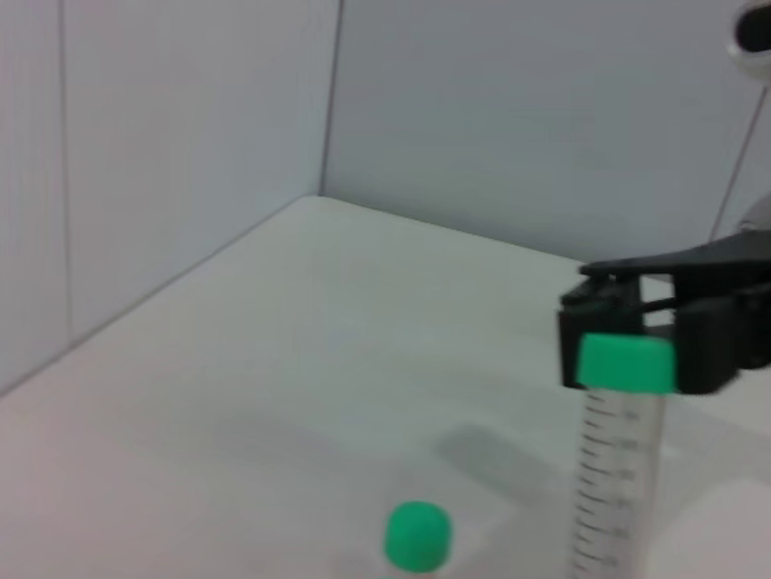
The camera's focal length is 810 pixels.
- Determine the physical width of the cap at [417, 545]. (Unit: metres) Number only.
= 0.020
